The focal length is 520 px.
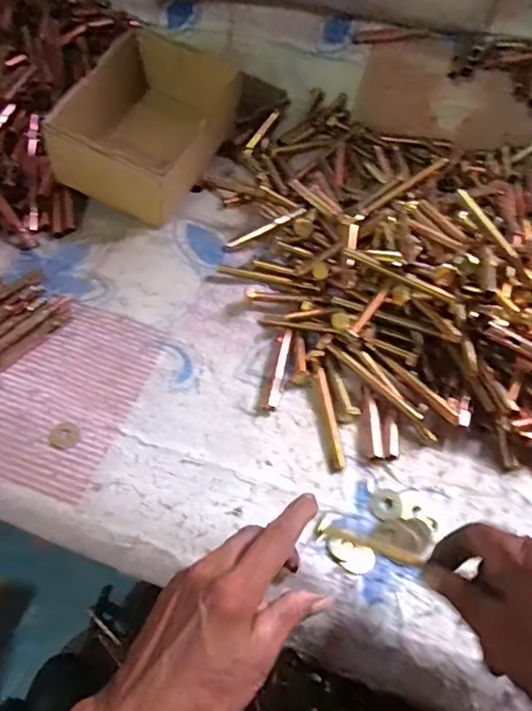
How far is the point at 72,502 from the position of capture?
386 mm

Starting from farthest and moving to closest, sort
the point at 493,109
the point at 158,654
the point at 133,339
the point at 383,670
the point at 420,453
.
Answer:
the point at 493,109, the point at 133,339, the point at 420,453, the point at 383,670, the point at 158,654

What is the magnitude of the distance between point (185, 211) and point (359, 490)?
0.349 m

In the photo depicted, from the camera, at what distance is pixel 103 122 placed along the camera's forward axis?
578mm

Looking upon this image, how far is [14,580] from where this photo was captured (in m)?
0.797

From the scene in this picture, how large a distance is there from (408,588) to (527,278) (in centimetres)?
26.6

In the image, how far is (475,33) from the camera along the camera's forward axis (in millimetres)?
581

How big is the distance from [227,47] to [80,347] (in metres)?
0.464

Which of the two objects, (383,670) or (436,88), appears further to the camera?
(436,88)

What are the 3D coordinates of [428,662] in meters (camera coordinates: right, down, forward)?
(0.105, 0.197, 0.334)

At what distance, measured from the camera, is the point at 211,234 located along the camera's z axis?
0.554 metres

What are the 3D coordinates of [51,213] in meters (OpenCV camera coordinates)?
(-0.225, -0.149, 0.545)

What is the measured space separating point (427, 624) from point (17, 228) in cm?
51.1

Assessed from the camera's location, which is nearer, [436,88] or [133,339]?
[133,339]

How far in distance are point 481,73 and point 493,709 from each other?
0.582 metres

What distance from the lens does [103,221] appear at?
55.6 cm

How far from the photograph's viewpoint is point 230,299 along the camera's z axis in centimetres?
50.3

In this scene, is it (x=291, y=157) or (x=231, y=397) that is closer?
(x=231, y=397)

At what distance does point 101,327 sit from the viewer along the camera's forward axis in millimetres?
475

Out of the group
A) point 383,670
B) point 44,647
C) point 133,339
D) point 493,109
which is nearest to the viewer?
point 383,670

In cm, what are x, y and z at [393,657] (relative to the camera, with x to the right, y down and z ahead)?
(8.3, 19.7, 33.9)

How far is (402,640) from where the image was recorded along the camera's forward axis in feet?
1.122

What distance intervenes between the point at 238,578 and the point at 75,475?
0.178 meters
